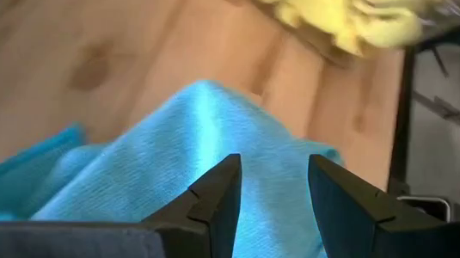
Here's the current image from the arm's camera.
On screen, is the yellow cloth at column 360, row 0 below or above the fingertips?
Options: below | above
above
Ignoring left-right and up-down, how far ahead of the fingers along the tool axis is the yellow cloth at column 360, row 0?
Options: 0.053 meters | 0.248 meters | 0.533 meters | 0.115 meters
0.115 meters
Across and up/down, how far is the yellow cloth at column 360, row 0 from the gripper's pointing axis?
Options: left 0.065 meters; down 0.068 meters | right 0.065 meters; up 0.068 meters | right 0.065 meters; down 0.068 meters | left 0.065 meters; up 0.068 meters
right 0.065 meters; up 0.068 meters
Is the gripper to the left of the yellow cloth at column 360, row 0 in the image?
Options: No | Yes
Yes
